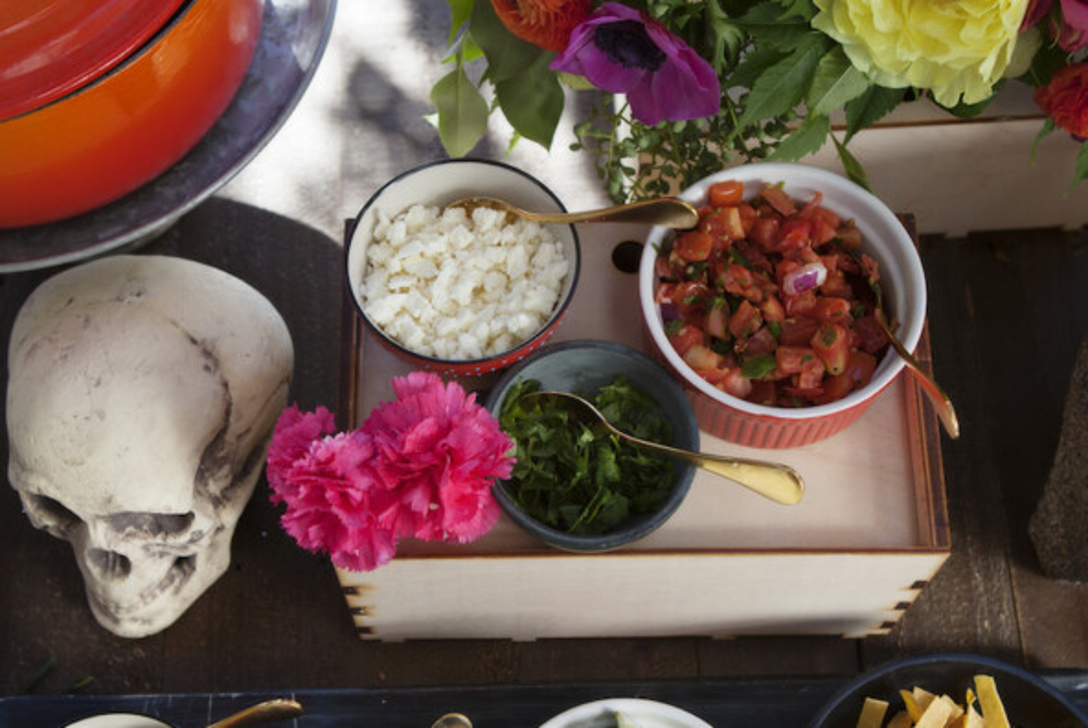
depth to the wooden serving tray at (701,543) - 94.4 cm
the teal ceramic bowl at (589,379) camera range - 95.8 cm
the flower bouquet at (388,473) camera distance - 84.1 cm
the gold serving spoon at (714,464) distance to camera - 89.4 cm
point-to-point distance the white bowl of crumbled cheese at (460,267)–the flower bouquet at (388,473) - 16.1 cm
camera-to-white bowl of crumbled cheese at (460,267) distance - 96.1 cm
